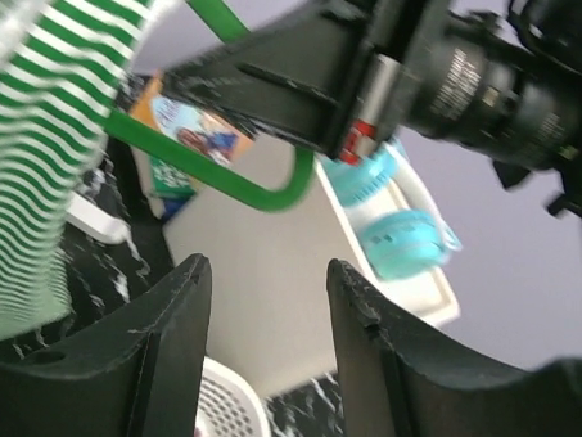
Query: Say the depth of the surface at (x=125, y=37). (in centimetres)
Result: 20.7 cm.
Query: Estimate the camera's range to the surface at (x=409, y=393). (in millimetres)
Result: 64 mm.
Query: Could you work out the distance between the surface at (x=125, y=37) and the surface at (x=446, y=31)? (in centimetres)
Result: 14.2 cm.
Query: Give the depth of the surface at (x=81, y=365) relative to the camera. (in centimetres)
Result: 7.0 cm.
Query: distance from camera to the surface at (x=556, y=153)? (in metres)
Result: 0.256 m.
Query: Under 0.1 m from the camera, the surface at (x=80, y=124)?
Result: Nope.
